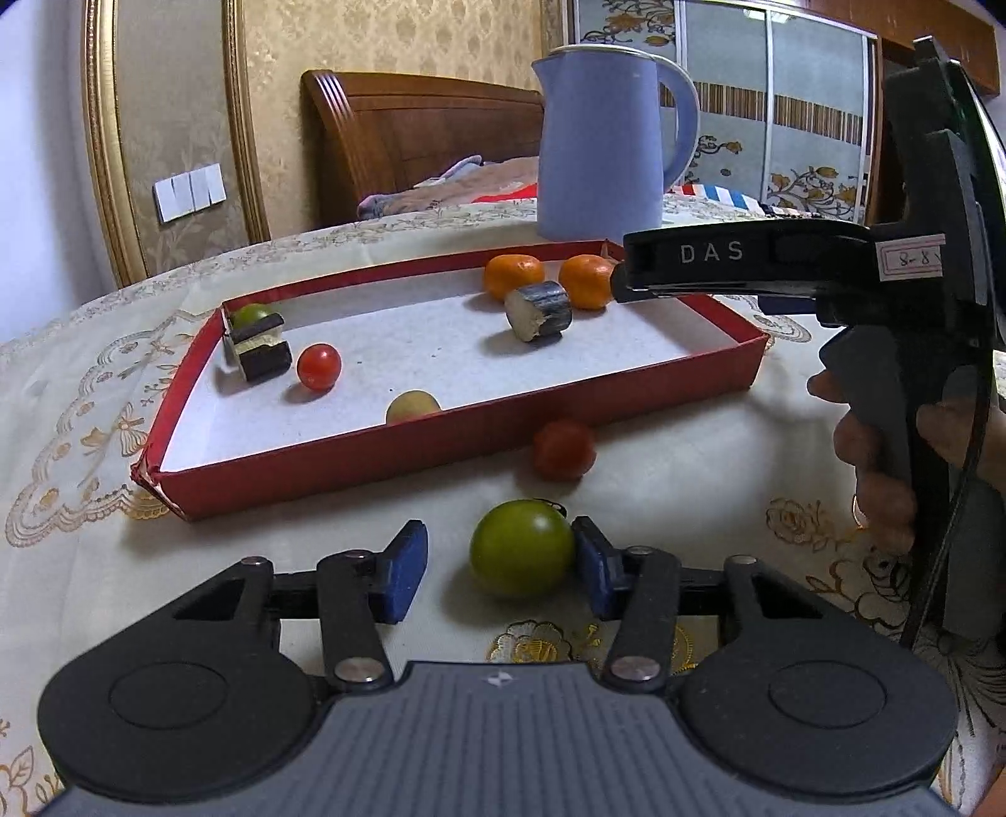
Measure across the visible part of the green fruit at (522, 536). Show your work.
Real size ≈ 3.0 cm
Opposite edges: (522, 499), (522, 597)
Size in the image = 597 − 499 = 98 px
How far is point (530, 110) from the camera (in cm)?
211.3
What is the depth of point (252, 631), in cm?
6.5
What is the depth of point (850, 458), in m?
0.141
